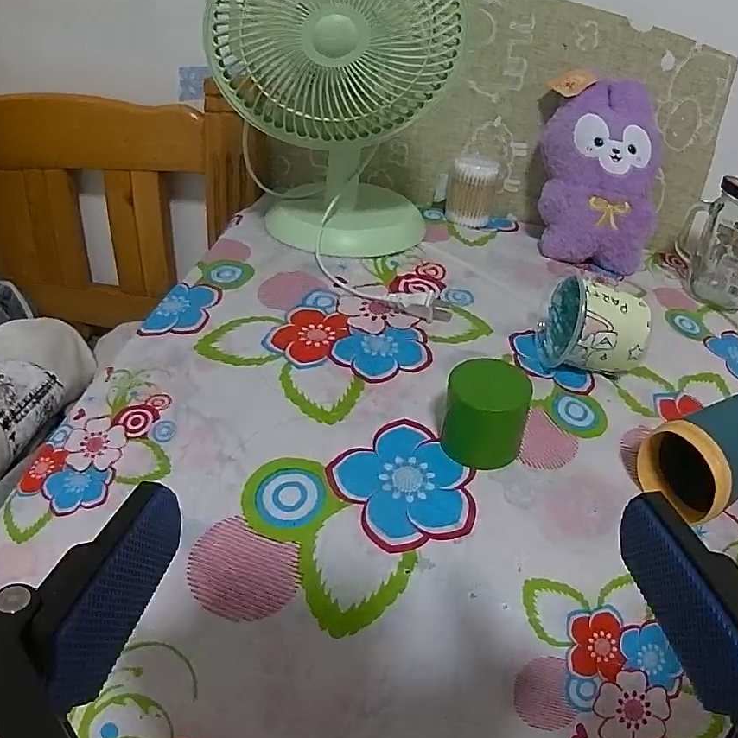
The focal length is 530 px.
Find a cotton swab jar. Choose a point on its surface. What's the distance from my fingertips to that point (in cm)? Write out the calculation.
Where the fingertips would meet: at (395, 473), depth ≈ 13.1 cm
Cotton swab jar: at (475, 178), depth ≈ 58.3 cm
Ahead = object depth − fingertip depth = 58.3 − 13.1 = 45.2 cm
Right of the fingertips ≈ 9.1 cm
Down from the fingertips ≈ -21.3 cm
Total distance = √(ahead² + right² + down²) = √(45.2² + 9.1² + (-21.3)²) = 50.8 cm
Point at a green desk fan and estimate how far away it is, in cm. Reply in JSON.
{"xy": [336, 10], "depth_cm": 34.8}
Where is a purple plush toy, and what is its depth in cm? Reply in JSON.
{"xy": [600, 147], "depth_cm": 51.5}
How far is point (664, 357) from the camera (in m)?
0.435
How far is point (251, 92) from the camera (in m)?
0.404
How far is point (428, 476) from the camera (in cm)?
30.1
